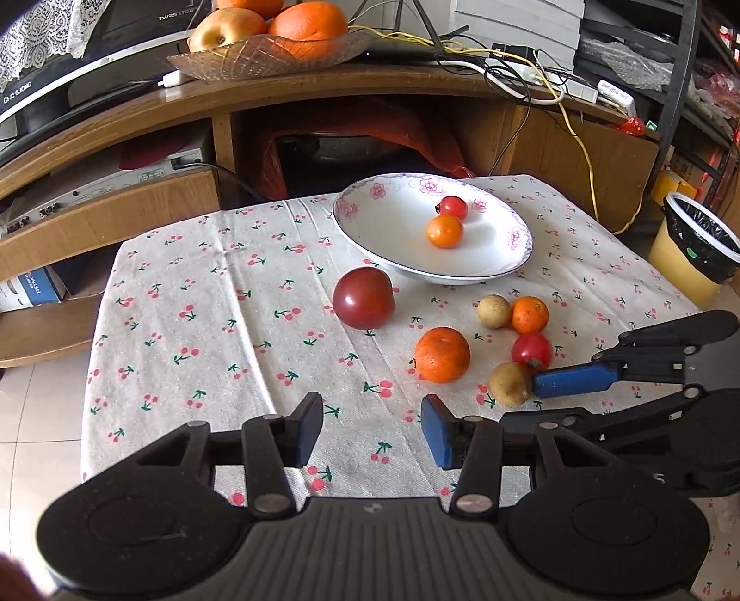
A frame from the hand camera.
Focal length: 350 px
What is the depth value of point (419, 67)?
Answer: About 35.9 cm
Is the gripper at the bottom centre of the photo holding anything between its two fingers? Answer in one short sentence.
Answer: No, there is nothing between its two fingers.
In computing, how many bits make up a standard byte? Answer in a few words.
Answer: Eight bits
Can you tell how far the dark red tomato near (363, 297) is from the camera?
Answer: About 21.6 cm
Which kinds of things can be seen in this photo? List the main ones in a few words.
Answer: Fruit, tomatoes, bowls, tablecloth, wooden stand, cables, bin, grippers
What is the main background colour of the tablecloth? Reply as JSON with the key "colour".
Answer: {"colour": "white"}
quick q: point (623, 167) farther from cam than the cherry tomato near (453, 207)? Write 1 for yes and 0 for no.
Answer: 1
At what distance from the camera does the wooden TV stand near (139, 116) appear?
Answer: About 22.6 cm
